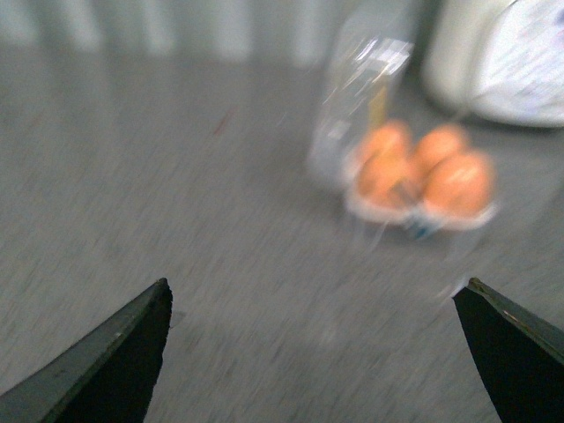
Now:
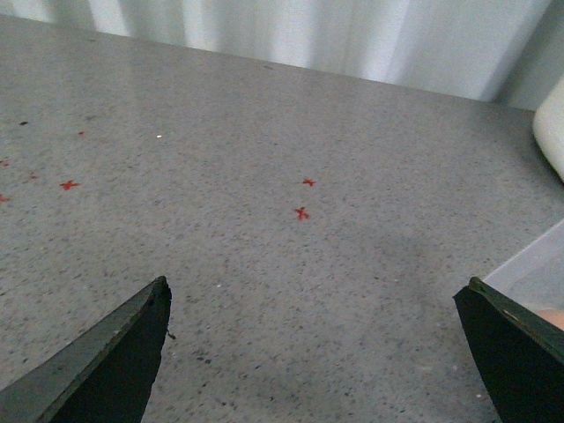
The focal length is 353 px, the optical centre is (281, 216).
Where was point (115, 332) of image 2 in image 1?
on the gripper
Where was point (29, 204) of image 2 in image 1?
out of view
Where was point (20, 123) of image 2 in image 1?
out of view
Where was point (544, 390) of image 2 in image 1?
on the gripper
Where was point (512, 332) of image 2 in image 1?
on the gripper
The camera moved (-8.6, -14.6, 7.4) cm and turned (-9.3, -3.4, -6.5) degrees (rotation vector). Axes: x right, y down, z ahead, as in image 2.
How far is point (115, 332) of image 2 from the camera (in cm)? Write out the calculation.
Same point in image 1: it moves with the camera, so can't triangulate
Depth by eye ≈ 7.4 cm
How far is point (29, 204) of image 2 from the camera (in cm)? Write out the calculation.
Same point in image 1: out of view, so can't triangulate
Depth by eye ≈ 29.2 cm
